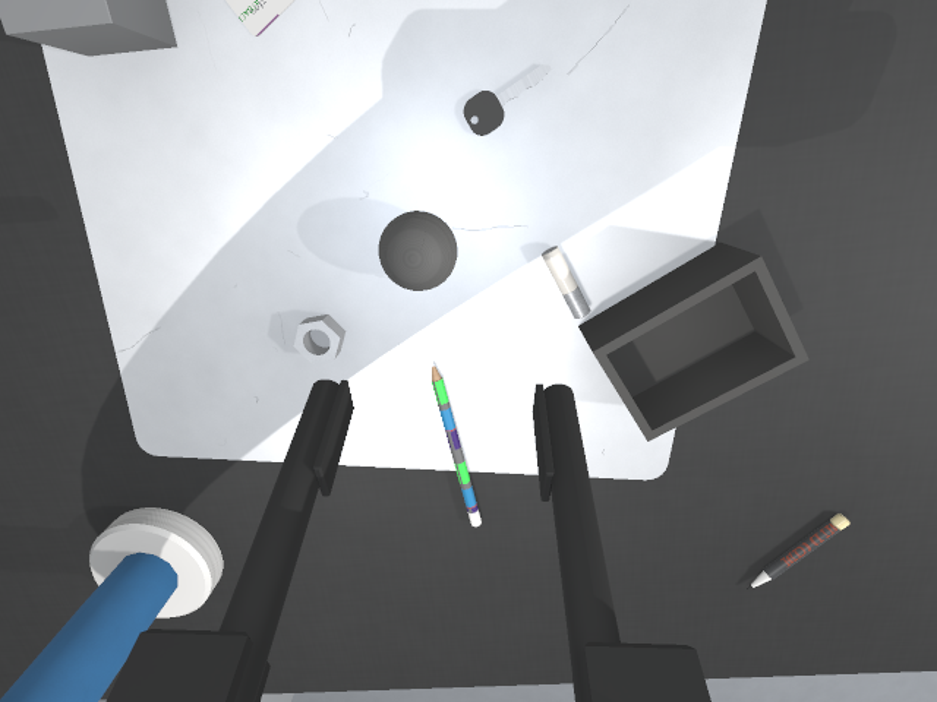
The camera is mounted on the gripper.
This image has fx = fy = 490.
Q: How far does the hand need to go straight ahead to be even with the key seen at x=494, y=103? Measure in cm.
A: 18.2
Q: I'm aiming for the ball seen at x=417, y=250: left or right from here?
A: left
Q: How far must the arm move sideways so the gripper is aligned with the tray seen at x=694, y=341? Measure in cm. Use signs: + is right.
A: 14.2
